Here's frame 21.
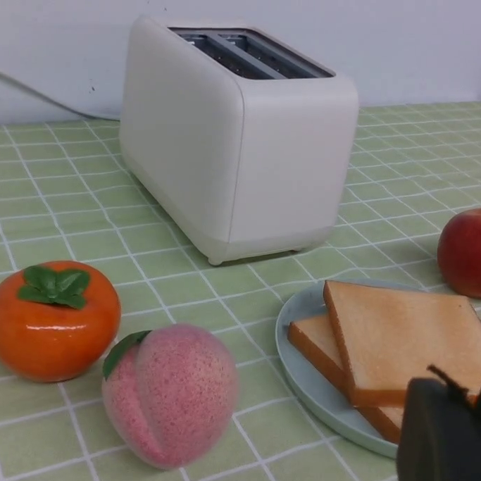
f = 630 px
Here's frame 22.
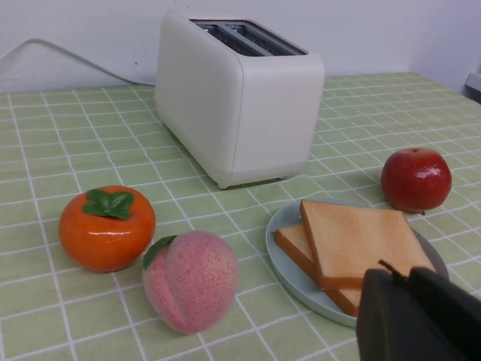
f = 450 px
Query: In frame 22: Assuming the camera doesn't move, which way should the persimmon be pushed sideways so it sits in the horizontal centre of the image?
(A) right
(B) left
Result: A
